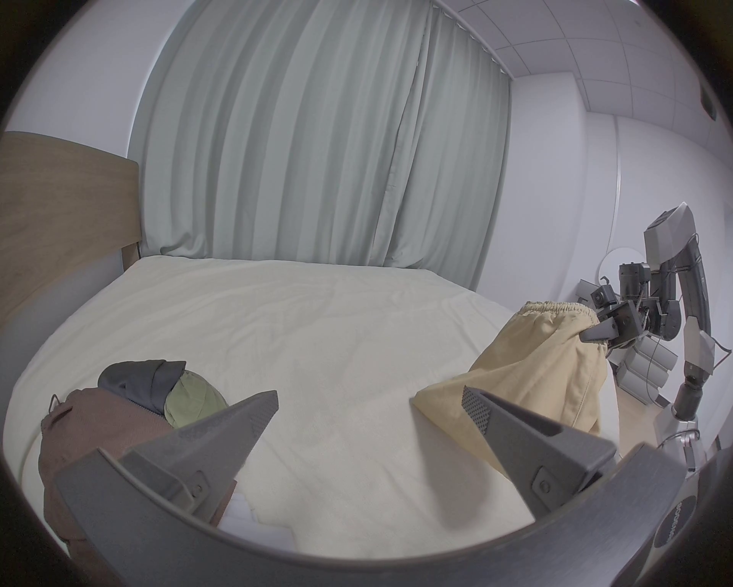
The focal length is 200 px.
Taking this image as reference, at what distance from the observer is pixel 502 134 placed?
4.702ft

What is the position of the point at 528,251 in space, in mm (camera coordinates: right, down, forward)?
(1596, -421, 1592)

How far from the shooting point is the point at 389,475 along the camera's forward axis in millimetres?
196

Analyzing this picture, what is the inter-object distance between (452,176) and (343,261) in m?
1.119

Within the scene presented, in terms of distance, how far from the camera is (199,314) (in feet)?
1.333

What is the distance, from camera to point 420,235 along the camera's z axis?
1.461m

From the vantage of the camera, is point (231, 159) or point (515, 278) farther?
point (515, 278)

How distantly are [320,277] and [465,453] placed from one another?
83.3 centimetres

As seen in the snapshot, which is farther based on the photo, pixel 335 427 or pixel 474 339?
pixel 474 339

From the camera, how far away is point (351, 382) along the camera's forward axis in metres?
0.343

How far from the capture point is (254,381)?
0.290 m

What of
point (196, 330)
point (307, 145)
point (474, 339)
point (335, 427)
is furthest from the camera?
point (307, 145)

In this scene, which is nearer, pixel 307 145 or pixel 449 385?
pixel 449 385

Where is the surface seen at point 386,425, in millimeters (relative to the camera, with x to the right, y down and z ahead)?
(32, 202, 271)

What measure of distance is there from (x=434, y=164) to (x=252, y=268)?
1400 mm

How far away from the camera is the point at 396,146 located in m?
1.096

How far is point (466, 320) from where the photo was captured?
0.729m

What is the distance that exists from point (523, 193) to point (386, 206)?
1.530m

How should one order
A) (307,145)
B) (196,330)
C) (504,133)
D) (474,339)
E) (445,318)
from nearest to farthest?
(196,330)
(474,339)
(445,318)
(307,145)
(504,133)

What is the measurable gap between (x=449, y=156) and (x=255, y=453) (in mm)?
1866

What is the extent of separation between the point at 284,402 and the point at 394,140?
4.776ft

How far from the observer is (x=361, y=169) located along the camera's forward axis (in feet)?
3.580

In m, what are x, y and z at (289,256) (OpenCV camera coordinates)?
(-0.445, -0.220, 1.102)
